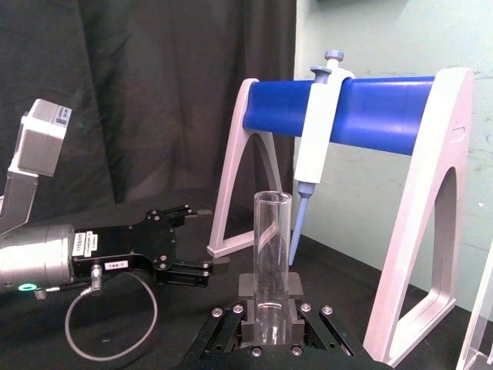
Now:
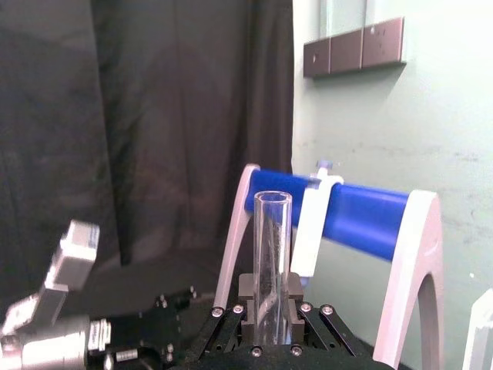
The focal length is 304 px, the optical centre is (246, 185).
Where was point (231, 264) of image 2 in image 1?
[229, 188]
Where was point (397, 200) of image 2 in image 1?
[421, 84]
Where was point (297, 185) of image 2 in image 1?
[301, 88]
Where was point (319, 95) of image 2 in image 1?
[324, 19]
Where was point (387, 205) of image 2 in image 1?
[407, 93]
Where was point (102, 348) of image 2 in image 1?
[88, 255]
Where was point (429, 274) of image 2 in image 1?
[453, 168]
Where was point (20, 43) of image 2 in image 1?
out of view
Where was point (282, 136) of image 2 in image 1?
[282, 66]
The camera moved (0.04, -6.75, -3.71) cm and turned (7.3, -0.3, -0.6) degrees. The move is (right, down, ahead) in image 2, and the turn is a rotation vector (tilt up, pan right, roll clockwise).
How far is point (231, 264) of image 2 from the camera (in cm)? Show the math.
In image 1: (229, 188)
Lens distortion: small
With the camera's turn undone = (229, 188) rotated by (-7.3, 0.3, 0.6) degrees = (230, 227)
Parallax in y = 227 - 264 = -37 px
Pixels from centre = 227 - 185 = 42 px
Depth = (focal length * move down - pixels from centre * move ahead) / parallax = (304 * (-6.75) - 42 * (-3.71)) / (-37) = (-2052 - (-155.82)) / (-37) = -1896.18 / (-37) = 51.2 cm
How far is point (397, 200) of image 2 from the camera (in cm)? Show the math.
In image 1: (421, 84)
Lens distortion: small
With the camera's turn undone = (421, 84) rotated by (-7.3, 0.3, 0.6) degrees = (418, 127)
Parallax in y = 127 - 200 = -73 px
Pixels from centre = 127 - 185 = -58 px
Depth = (focal length * move down - pixels from centre * move ahead) / parallax = (304 * (-6.75) - (-58) * (-3.71)) / (-73) = (-2052 - 215.18) / (-73) = -2267.18 / (-73) = 31.1 cm
